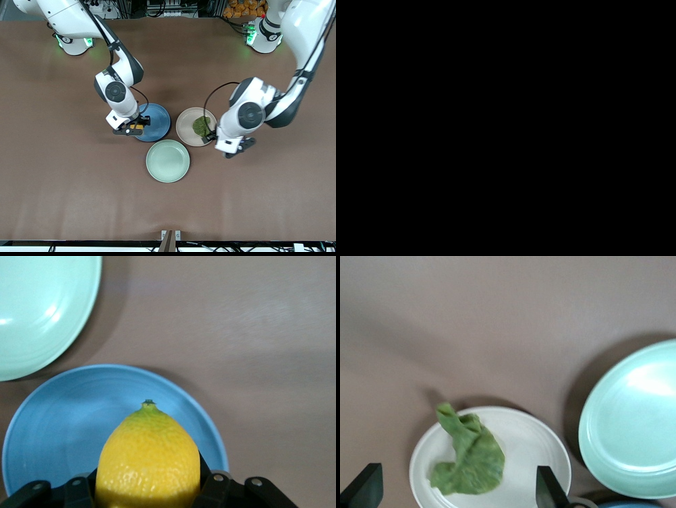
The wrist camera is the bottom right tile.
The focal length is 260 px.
Q1. how far ahead along the gripper direction is the plate at (528,498)
Use inches. No need to be exact. Format: JSON
A1. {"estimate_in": 6}

Q2. how far ahead along the gripper direction is the lettuce at (467,452)
Use inches. No need to be exact. Format: JSON
A2. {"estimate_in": 6}

Q3. I need to line up with the plate at (528,498). How far sideways? Use inches. No need to be exact. Format: JSON Positive means right.
A3. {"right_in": 3}

Q4. wrist cam: the plate at (528,498) above or below the jaws' center line, how far
Use inches. No need to be exact. Format: JSON Use signs: + is up.
A4. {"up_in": -4}

Q5. Does the hand's line of travel pass the lettuce at (467,452) at a distance of 2 inches or less? Format: JSON
A5. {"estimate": true}

